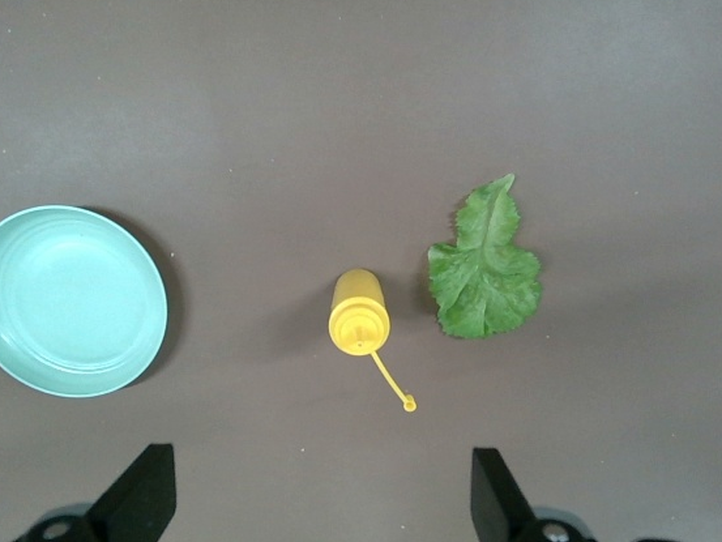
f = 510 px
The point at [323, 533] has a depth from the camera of 0.585 m.
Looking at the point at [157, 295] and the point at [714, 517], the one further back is the point at [714, 517].
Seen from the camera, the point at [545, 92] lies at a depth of 0.493 m.
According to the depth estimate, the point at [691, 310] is 0.538 m from the camera.
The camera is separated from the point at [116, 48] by 0.481 m.
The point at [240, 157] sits 0.502 m from the camera.
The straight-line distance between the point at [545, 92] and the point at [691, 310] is 0.282 m.
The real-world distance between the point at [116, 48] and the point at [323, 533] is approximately 0.562 m.
